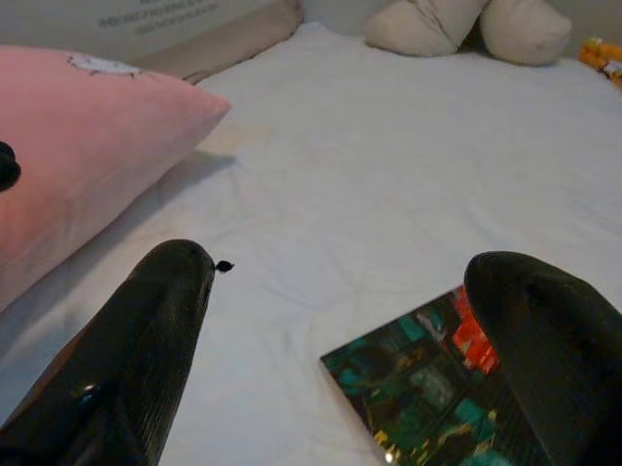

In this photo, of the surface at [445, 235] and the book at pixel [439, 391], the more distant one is the surface at [445, 235].
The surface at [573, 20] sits 97.2cm from the camera.
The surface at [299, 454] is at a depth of 24.2cm.
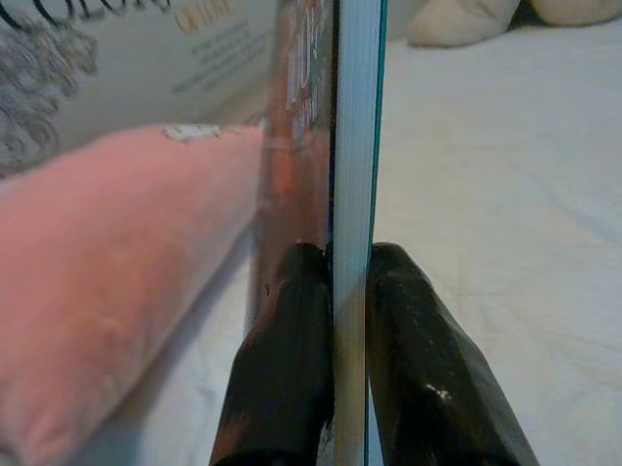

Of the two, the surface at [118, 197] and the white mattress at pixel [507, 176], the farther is the white mattress at pixel [507, 176].
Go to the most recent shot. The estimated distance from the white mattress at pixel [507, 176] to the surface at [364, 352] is 46.2cm.
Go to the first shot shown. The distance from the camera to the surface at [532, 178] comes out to 51.3cm.
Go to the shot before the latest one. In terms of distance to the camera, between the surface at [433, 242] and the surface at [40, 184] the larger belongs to the surface at [433, 242].
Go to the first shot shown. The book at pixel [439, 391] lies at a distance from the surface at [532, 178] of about 36.5cm.
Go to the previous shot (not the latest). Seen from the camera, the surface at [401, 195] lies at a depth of 46.6cm.
